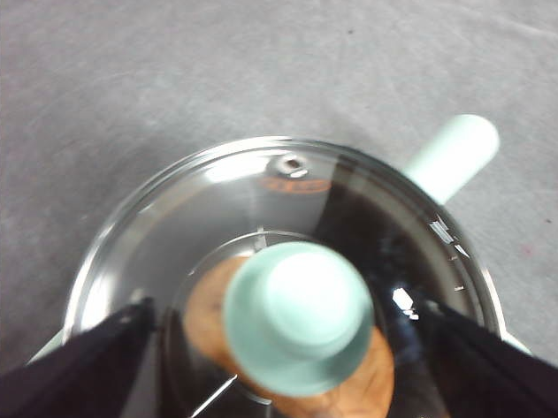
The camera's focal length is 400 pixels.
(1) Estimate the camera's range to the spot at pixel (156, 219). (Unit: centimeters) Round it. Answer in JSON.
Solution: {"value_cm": 16}
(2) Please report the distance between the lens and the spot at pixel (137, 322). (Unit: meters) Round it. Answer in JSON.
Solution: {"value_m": 0.11}
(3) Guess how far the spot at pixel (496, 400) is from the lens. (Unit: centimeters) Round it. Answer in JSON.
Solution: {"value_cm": 8}
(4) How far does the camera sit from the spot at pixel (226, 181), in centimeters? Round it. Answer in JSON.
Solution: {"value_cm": 17}
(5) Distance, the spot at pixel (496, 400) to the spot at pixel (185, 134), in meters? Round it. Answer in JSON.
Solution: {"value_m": 0.31}
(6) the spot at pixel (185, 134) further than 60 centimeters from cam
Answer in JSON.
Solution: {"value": false}
